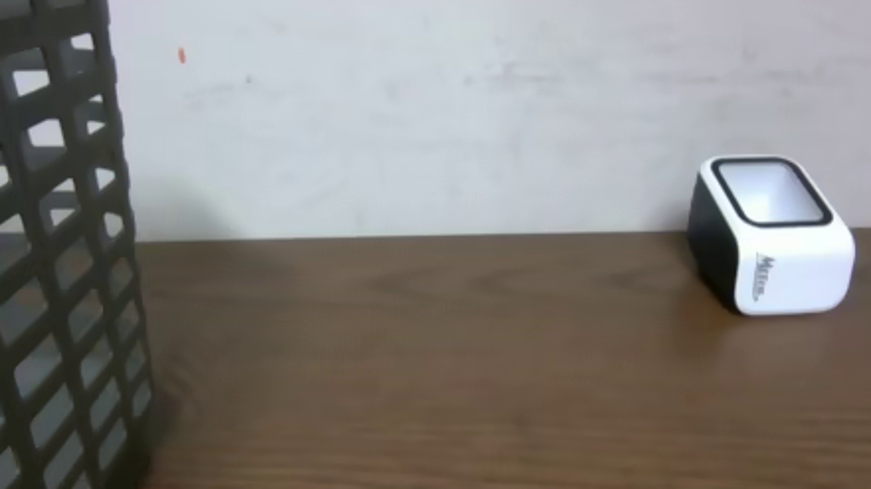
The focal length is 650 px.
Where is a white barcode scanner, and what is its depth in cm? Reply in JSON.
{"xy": [769, 236], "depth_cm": 45.7}
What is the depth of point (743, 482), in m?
0.34
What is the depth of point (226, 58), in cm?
53.8
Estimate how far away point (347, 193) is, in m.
0.60
